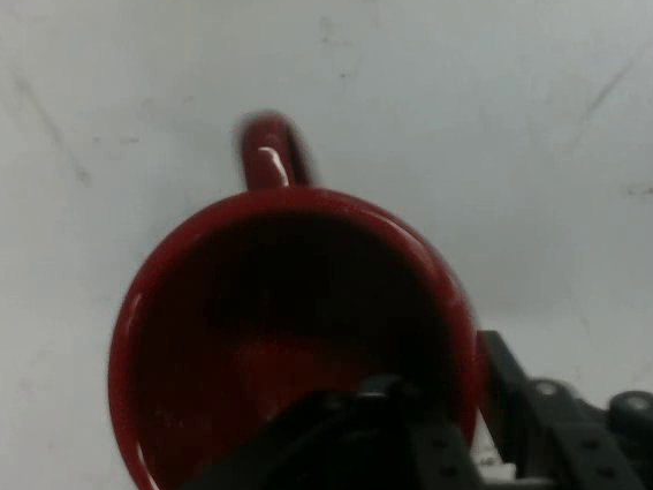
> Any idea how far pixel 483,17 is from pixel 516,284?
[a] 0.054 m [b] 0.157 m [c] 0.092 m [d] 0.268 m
[c] 0.092 m
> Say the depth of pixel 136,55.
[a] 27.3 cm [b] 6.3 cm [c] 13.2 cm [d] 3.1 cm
[a] 27.3 cm
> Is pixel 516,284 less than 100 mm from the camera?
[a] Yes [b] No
[b] No
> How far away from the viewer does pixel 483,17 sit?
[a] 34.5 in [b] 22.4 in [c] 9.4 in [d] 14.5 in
[c] 9.4 in
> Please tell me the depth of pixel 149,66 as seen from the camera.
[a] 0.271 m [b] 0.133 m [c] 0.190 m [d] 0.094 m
[a] 0.271 m
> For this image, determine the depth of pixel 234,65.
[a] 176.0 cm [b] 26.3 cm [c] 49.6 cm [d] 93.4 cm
[b] 26.3 cm
